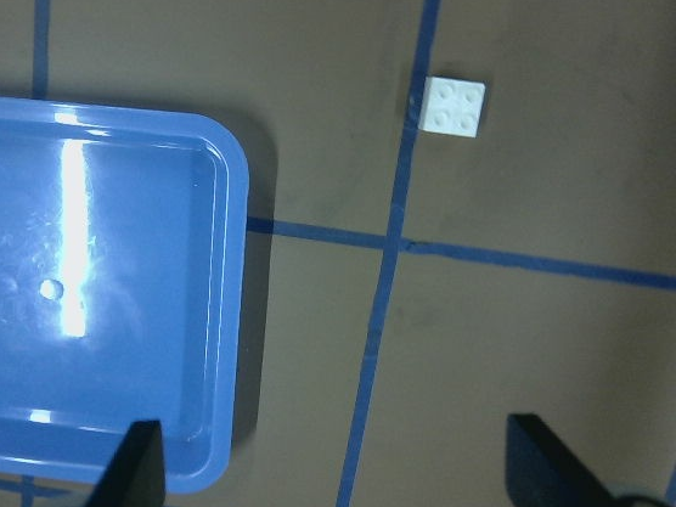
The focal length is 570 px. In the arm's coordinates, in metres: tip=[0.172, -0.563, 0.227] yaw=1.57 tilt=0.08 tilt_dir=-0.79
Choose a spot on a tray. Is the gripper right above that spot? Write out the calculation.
Tray: pixel (72, 232)
Going straight down, the gripper lands at: (326, 253)
Gap right in the image ≈ -0.176 m
Gap up in the image ≈ 0.018 m
Image right, in the arm's axes = (cos(yaw), sin(yaw)) = (cos(1.57), sin(1.57)) = (0.001, 1.000)
Image up, in the arm's axes = (-sin(yaw), cos(yaw)) = (-1.000, 0.001)
Move = gap right · image right + gap up · image up = -0.176 · (0.001, 1.000) + 0.018 · (-1.000, 0.001) = (-0.018, -0.176) m
Target = tip + move = (0.172, -0.563) + (-0.018, -0.176) = (0.154, -0.739) m
Distance to move = √((-0.018)² + (-0.176)²) = 0.177 m
Lined up (within 0.02 m)? 0.177 ≥ 0.02, so no
